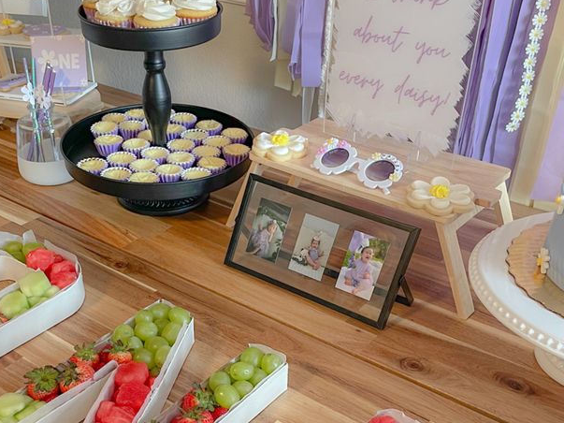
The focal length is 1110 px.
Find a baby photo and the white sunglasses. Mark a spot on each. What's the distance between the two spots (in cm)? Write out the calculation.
Baby photo: pixel (362, 265), depth ≈ 139.1 cm
White sunglasses: pixel (364, 167), depth ≈ 140.6 cm
Offset across the image ≈ 12.5 cm
Depth offset = 140.6 − 139.1 = 1.5 cm
Total distance = √(offset across the image² + depth offset²) = √(12.5² + 1.5²) = 12.6 cm
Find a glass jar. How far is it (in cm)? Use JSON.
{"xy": [42, 150], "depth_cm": 174.5}
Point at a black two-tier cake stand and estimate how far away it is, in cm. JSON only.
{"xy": [153, 116], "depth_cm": 162.3}
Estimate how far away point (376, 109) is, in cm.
139.2
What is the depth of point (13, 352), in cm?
138.9
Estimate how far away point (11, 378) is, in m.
1.347
